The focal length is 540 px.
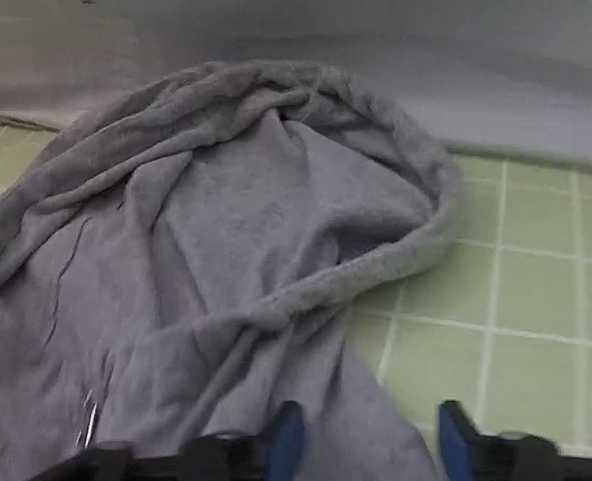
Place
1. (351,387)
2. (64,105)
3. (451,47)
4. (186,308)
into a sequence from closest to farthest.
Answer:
(351,387) → (186,308) → (451,47) → (64,105)

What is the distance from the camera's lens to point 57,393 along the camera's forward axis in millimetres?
155

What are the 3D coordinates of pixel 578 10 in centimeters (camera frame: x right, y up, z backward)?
(11.9, 10.4, -19.7)

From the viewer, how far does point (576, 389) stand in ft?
0.503

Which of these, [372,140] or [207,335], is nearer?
[207,335]

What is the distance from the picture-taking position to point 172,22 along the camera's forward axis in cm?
28.5

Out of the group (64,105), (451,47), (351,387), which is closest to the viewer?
(351,387)

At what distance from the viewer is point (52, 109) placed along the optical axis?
0.357 metres

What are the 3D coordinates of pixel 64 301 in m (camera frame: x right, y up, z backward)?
(-0.085, -0.020, -0.183)

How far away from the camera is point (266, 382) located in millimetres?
144

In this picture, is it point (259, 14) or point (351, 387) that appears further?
point (259, 14)

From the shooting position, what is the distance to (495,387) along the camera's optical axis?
0.529 feet

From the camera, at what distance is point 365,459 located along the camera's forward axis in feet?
0.405

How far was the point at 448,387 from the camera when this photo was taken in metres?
0.165

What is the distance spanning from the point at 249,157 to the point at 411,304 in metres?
0.113

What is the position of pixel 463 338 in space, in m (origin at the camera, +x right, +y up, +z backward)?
(0.057, -0.034, -0.177)

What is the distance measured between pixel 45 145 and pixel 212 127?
14.5cm

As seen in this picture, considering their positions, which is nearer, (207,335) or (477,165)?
(207,335)

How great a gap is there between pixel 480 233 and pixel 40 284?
0.577ft

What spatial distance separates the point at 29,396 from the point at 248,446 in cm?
9.8

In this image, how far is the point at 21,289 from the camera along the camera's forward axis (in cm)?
19.3

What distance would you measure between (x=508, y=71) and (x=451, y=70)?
2.8 cm

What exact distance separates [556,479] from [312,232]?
0.420 feet
